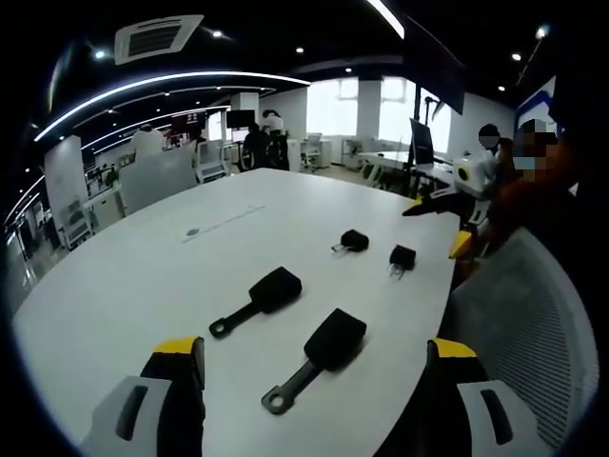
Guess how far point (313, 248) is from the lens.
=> About 0.43 metres
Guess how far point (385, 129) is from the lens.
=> About 3.82 metres
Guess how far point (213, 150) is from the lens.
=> About 2.39 metres
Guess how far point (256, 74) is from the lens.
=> About 3.65 metres
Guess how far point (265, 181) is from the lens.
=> About 0.94 metres
